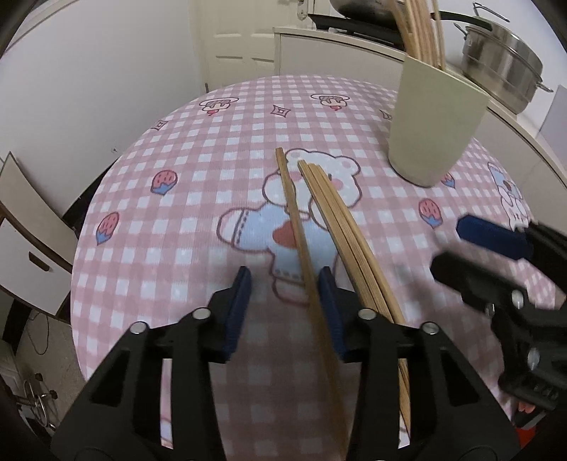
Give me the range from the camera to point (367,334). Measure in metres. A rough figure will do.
approximately 0.07 metres

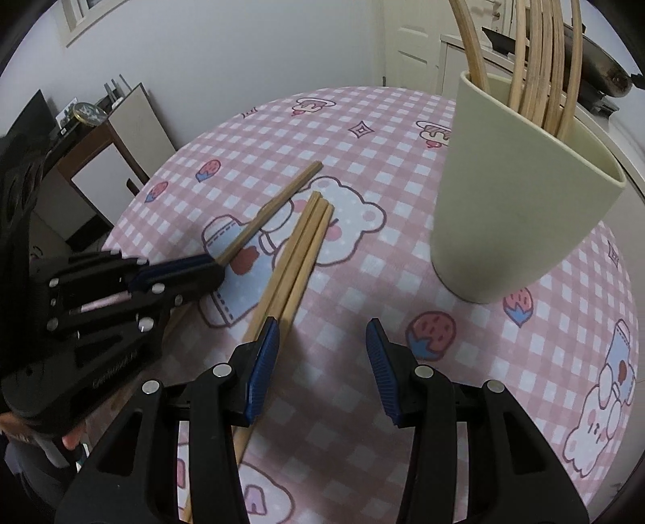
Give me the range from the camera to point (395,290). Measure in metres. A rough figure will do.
approximately 0.13 metres

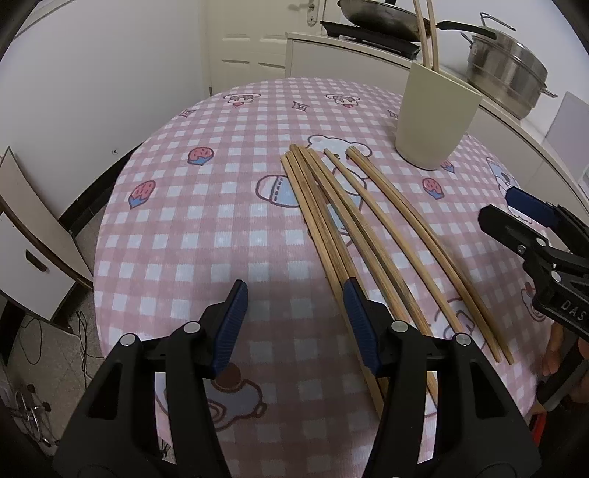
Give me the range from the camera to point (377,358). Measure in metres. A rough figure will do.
approximately 0.07 metres

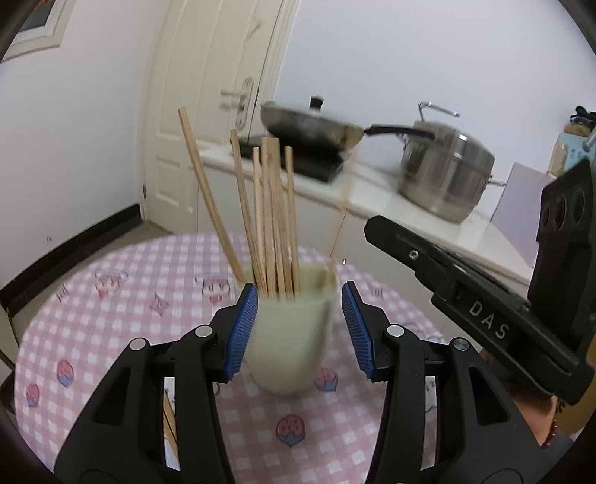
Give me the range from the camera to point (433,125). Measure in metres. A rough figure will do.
approximately 0.48 metres

